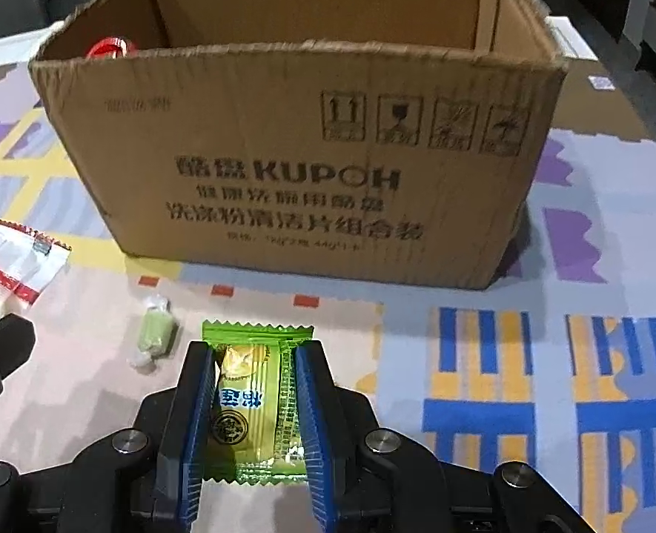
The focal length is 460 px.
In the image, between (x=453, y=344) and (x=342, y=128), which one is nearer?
(x=342, y=128)

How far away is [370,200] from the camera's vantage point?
0.675 ft

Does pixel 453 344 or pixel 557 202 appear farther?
pixel 557 202

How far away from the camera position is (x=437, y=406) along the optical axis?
0.221 metres

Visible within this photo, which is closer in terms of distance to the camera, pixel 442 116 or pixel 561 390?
pixel 442 116

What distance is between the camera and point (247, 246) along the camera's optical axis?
0.250 metres

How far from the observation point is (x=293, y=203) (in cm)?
21.5

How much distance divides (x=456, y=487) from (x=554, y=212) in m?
0.273

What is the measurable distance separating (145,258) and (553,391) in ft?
0.851

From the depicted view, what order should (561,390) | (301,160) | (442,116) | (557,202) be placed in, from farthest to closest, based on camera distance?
(557,202), (561,390), (301,160), (442,116)

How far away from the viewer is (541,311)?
251 mm

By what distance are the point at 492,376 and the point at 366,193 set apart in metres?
0.119

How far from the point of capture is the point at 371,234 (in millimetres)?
227

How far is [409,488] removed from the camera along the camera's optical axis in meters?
0.069

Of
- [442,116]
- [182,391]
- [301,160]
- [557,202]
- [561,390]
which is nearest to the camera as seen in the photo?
[182,391]

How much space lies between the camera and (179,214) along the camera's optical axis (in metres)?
0.233

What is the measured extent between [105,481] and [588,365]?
0.820 ft

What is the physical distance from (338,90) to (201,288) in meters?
0.155

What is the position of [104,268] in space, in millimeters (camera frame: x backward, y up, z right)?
(-276, -3, -146)

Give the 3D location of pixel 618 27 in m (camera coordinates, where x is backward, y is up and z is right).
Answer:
(-2.051, 1.336, 1.811)

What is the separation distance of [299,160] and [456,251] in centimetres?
9.6

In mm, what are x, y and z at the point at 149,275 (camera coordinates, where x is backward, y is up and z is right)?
(-273, -7, -112)

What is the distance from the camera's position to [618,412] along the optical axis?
20.9 cm
